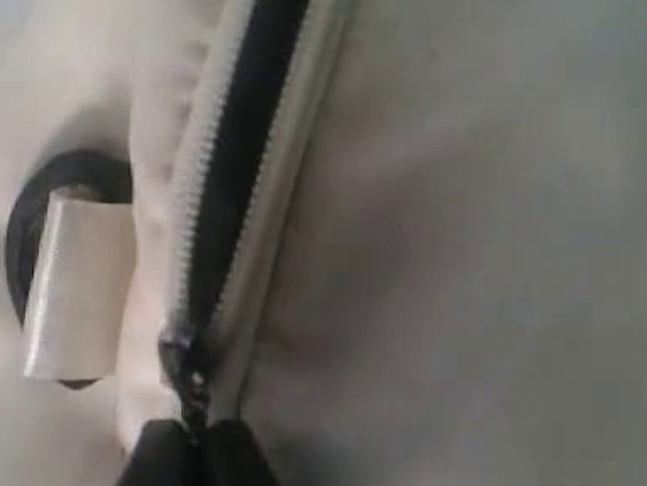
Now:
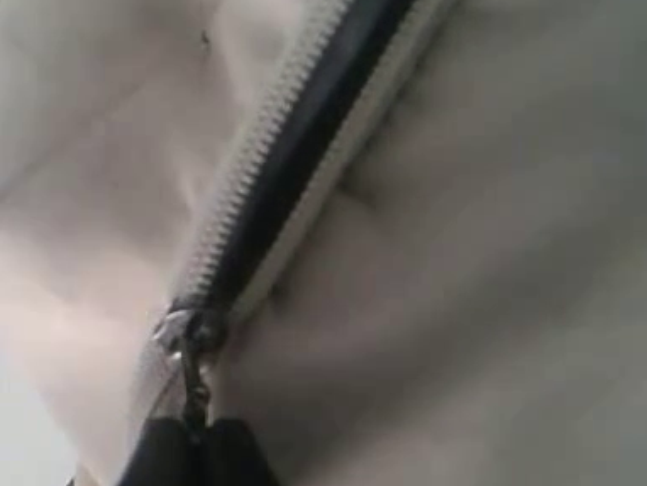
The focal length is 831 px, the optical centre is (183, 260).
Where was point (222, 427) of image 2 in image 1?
on the gripper
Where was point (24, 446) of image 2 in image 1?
out of view
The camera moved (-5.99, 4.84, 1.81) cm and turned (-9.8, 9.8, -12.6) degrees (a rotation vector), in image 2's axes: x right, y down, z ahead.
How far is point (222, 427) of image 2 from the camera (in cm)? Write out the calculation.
In image 1: it moves with the camera, so can't triangulate
Estimated depth ≈ 11.3 cm
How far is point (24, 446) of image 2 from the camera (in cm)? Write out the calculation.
In image 1: out of view, so can't triangulate
Estimated depth ≈ 39.8 cm
